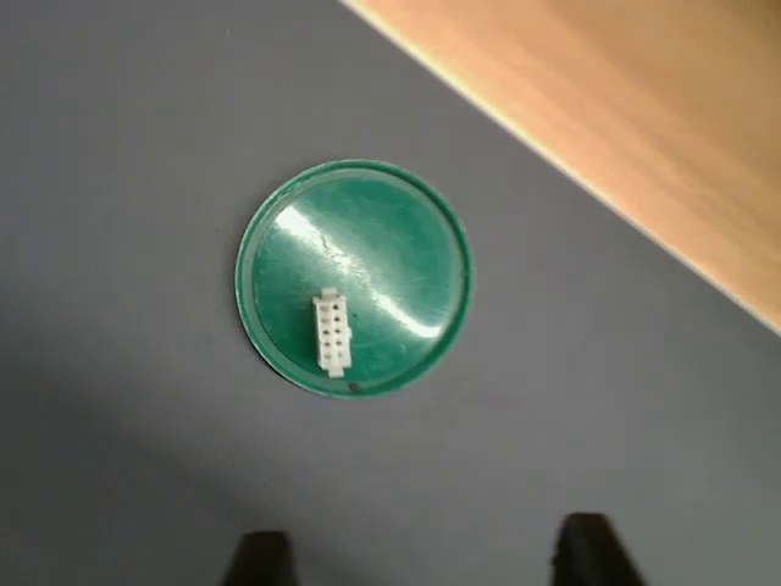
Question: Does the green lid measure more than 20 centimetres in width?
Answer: No.

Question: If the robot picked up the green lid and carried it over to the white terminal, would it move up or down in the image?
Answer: Down.

